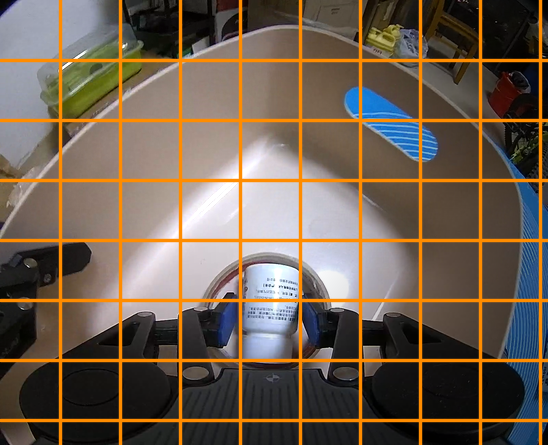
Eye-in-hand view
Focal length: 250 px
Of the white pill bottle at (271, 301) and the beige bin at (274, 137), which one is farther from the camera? beige bin
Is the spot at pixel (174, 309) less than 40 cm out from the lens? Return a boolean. true
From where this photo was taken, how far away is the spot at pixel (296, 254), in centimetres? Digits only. 20
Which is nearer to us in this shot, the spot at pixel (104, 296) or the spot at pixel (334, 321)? spot at pixel (334, 321)
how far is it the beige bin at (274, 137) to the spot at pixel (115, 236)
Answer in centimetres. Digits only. 16
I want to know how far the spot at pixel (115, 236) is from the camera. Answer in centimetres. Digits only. 14
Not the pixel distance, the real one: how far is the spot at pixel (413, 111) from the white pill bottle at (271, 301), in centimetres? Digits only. 16
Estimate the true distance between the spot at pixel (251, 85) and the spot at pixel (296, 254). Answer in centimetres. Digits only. 13
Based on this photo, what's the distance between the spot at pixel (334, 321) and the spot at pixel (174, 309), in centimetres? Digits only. 13
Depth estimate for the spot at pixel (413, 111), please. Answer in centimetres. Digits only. 14
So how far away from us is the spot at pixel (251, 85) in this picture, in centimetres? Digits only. 16
